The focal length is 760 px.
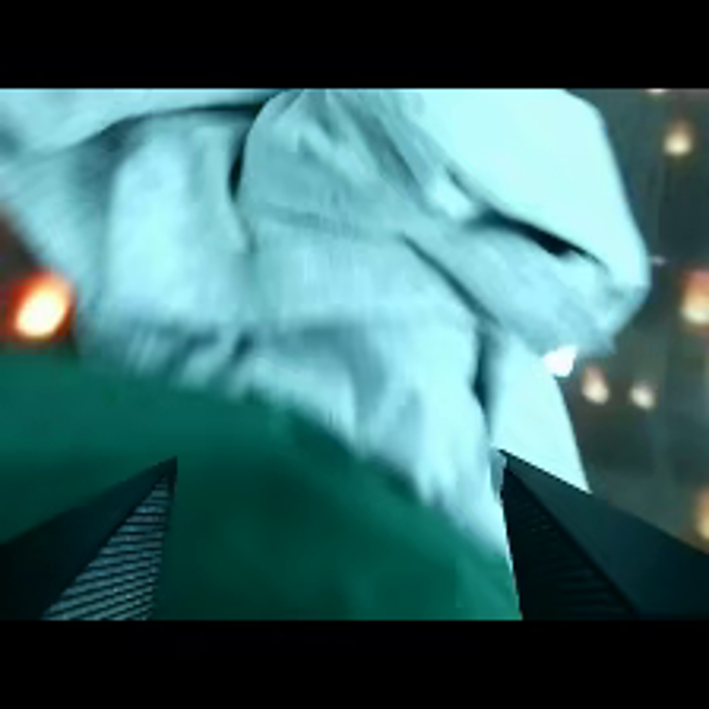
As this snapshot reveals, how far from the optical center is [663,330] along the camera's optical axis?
0.374 metres

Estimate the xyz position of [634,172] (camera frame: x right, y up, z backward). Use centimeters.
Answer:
(14.5, 9.3, -36.2)

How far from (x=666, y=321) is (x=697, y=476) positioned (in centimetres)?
8.1

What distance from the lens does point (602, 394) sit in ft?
1.192

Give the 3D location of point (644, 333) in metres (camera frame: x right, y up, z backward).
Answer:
(0.153, 0.016, -0.370)

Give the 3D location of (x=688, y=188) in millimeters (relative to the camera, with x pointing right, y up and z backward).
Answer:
(176, 88, -374)

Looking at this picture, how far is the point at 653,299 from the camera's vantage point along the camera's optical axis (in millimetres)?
370

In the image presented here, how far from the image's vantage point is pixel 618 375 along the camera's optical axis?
14.41 inches

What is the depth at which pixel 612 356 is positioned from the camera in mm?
364

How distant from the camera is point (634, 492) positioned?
37.2cm

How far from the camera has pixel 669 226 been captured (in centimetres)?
37.1

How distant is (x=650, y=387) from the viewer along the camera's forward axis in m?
0.373

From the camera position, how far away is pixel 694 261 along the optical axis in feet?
1.239
